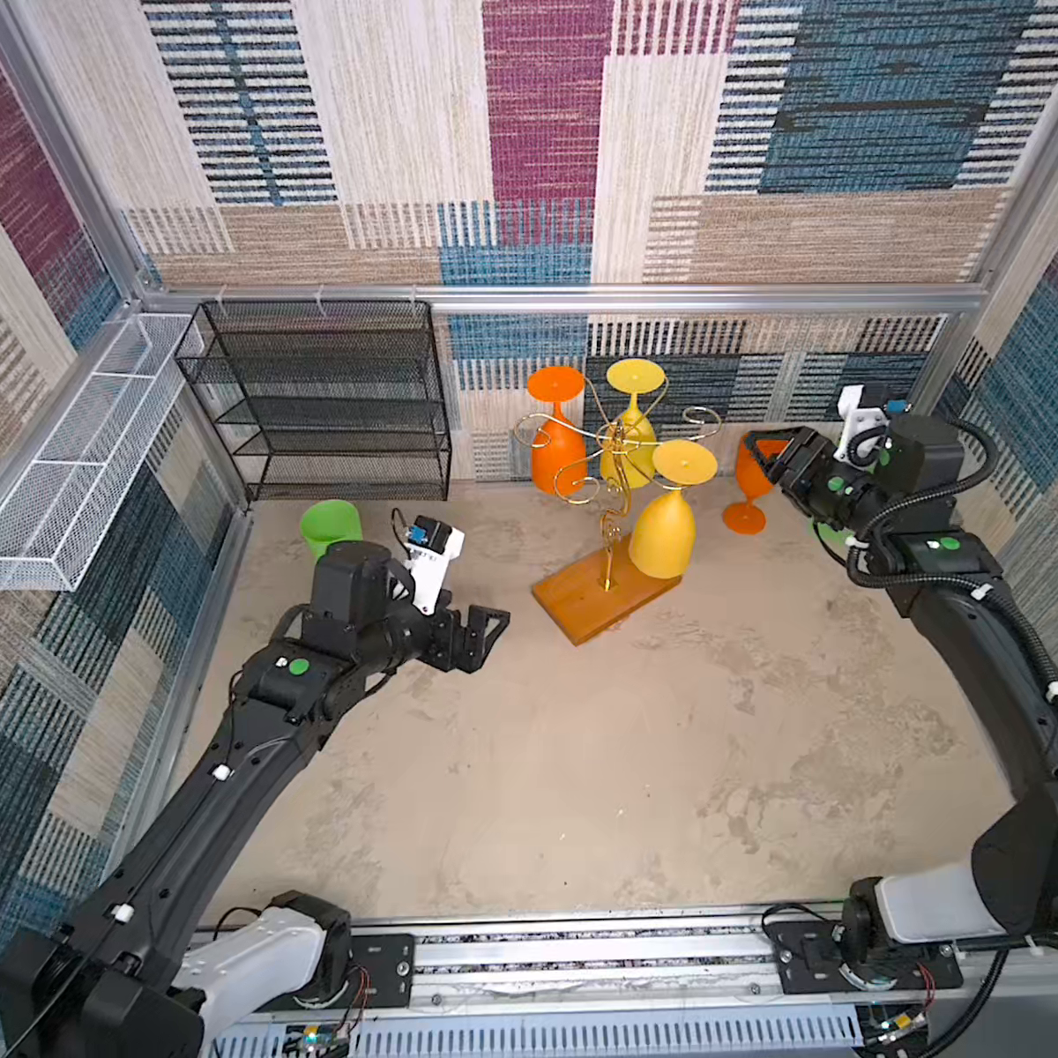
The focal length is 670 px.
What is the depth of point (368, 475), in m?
1.249
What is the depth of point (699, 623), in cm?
104.8
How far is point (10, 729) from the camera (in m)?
0.718
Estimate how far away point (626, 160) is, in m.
0.847
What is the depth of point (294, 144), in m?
0.815
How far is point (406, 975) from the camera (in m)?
0.737
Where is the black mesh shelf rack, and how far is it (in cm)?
(315, 400), 113.0 cm
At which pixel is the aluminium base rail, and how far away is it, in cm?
(678, 989), 73.9 cm
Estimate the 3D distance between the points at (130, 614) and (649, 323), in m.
0.869
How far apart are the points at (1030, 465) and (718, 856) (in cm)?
67.2
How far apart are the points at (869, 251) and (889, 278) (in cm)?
6.1
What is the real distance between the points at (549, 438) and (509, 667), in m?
0.342
